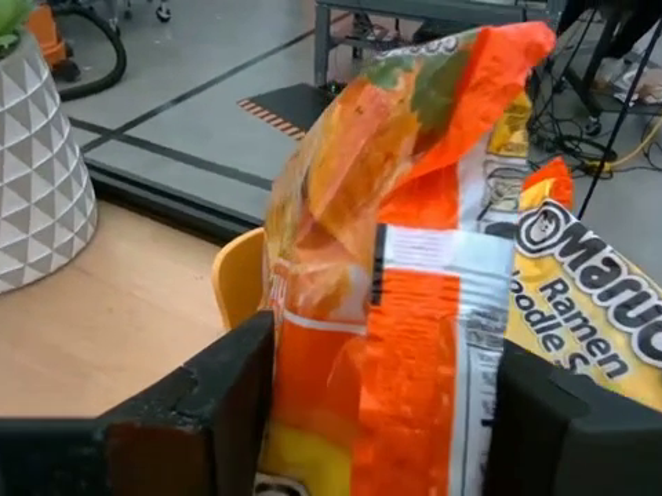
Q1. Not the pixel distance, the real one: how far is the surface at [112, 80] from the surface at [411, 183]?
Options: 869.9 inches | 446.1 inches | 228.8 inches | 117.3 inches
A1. 117.3 inches

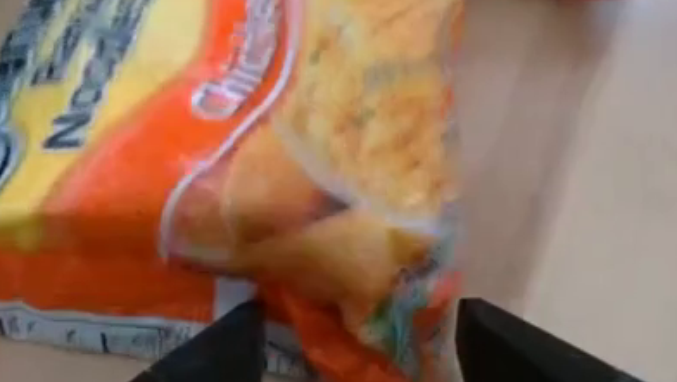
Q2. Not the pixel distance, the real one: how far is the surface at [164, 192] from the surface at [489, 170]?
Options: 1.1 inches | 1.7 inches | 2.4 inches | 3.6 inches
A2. 3.6 inches

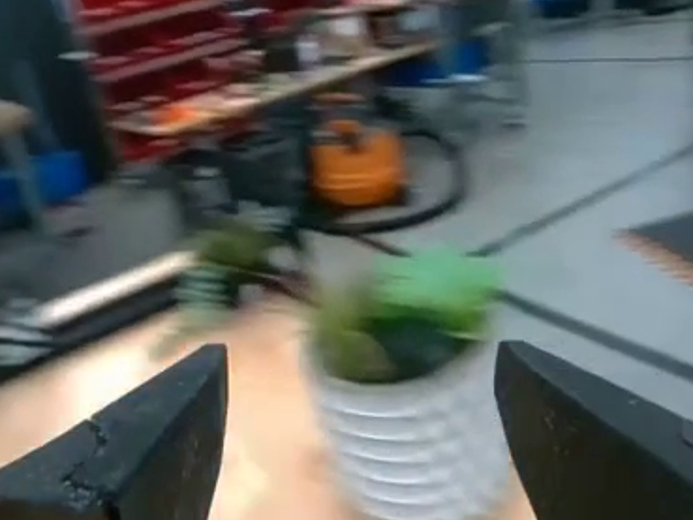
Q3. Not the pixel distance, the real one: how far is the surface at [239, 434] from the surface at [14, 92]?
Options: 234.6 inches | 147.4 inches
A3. 147.4 inches

